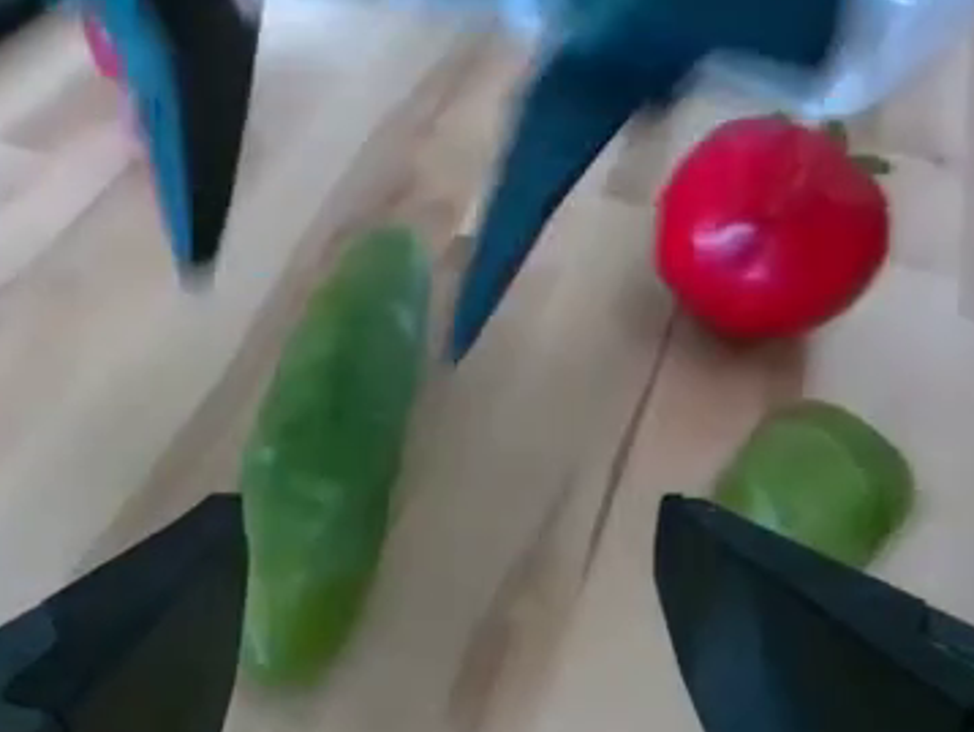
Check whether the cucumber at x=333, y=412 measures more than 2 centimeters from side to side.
yes

